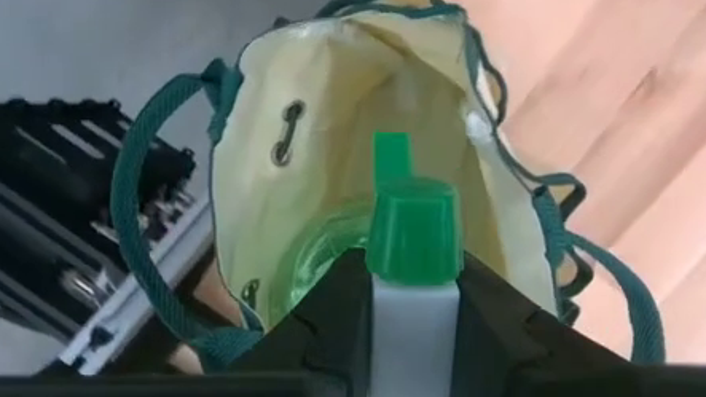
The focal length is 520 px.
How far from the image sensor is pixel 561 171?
301 millimetres

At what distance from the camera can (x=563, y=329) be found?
7.0cm

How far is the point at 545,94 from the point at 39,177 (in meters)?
0.337

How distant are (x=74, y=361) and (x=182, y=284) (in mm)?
99

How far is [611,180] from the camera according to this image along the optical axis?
0.299 m

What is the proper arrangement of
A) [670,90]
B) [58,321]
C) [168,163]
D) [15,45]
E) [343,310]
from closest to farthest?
1. [343,310]
2. [670,90]
3. [58,321]
4. [168,163]
5. [15,45]

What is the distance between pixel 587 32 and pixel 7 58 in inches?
52.45

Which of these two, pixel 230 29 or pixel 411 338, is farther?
pixel 230 29

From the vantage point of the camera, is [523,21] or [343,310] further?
[523,21]

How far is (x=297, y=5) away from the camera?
1.082 meters

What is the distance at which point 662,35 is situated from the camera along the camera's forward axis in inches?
10.98

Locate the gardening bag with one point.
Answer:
[321,98]

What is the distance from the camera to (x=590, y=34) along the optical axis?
284 mm

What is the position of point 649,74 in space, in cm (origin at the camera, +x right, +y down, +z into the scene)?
(16.5, -6.9, 28.4)

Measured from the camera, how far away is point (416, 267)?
0.281 feet

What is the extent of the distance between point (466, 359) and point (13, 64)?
4.665ft

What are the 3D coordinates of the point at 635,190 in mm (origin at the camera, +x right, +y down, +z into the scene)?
(164, -5, 299)

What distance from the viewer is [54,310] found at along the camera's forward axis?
0.351 metres
